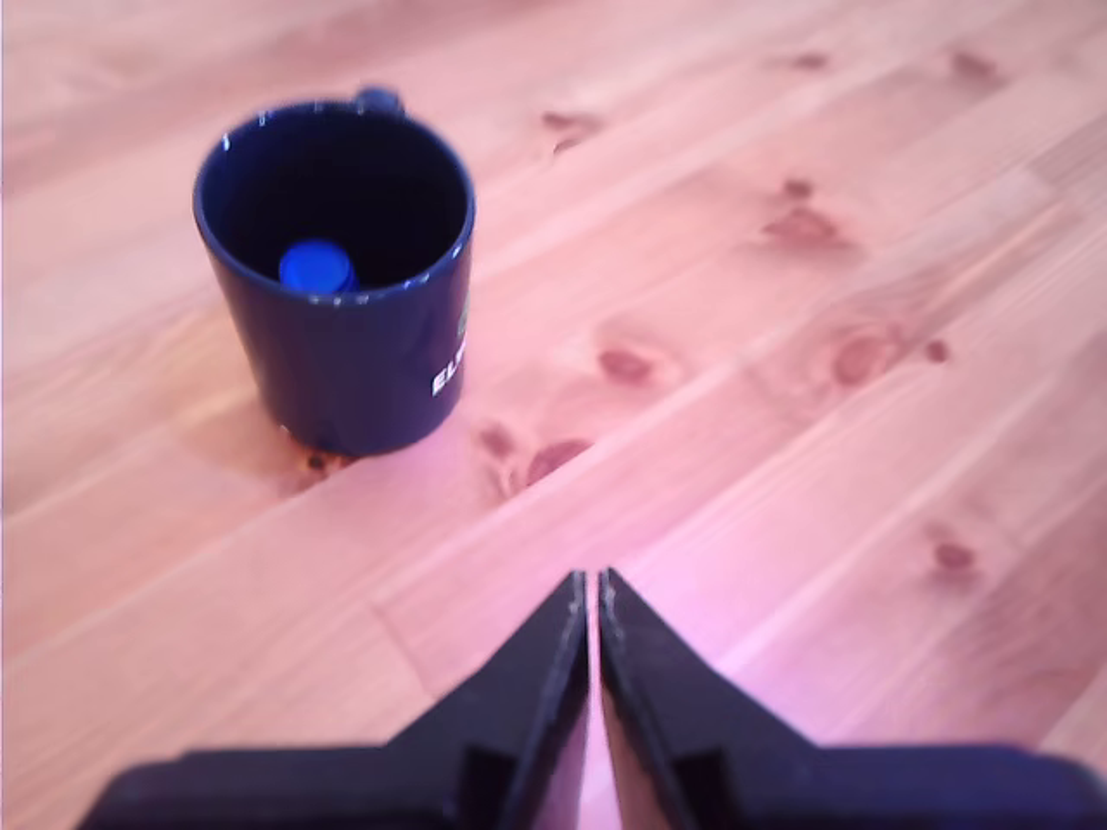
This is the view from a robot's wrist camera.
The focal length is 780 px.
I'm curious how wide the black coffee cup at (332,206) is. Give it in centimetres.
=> Around 7.7 cm, I'd say.
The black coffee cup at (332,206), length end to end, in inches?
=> I'd put the black coffee cup at (332,206) at 4.8 in.
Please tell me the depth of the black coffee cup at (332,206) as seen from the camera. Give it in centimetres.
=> I'd say 28.3 cm.
